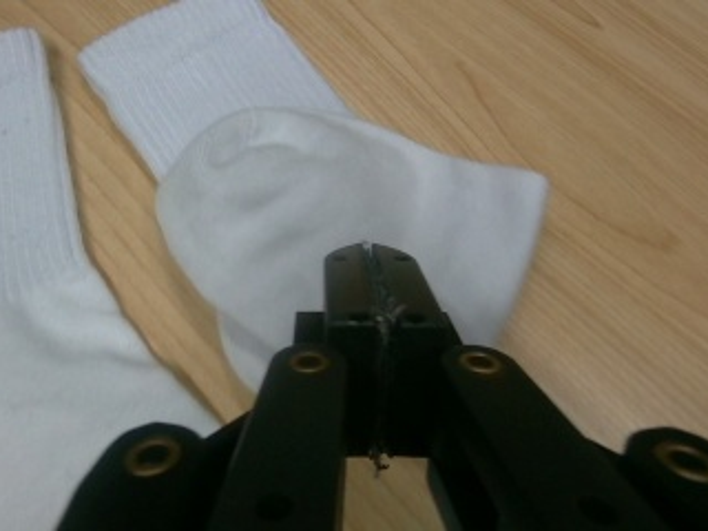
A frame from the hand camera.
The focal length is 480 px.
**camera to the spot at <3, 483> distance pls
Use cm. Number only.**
11.9

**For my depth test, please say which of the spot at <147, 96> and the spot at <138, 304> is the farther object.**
spot at <147, 96>

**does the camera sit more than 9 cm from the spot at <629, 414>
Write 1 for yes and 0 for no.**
1

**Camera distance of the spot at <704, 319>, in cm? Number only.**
16.1

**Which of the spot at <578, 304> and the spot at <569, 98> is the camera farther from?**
spot at <569, 98>

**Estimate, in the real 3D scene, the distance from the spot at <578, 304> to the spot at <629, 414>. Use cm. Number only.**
3.5

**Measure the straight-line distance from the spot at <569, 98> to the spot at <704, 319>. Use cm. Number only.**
9.0

